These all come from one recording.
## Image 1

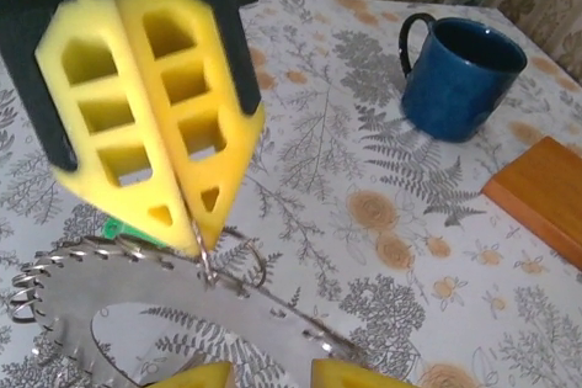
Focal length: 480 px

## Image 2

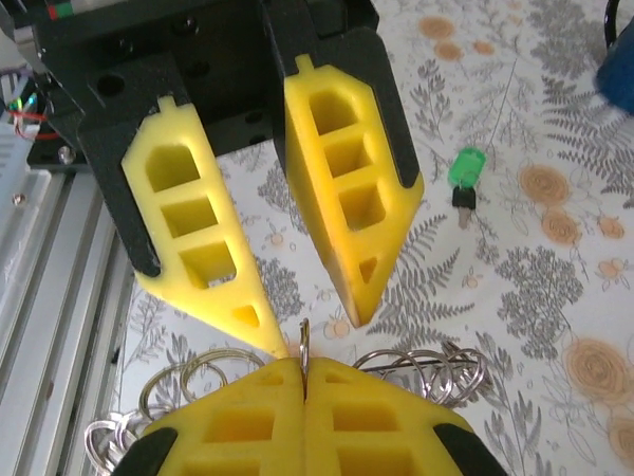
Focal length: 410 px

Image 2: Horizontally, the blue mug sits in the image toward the right.
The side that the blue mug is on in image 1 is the right.
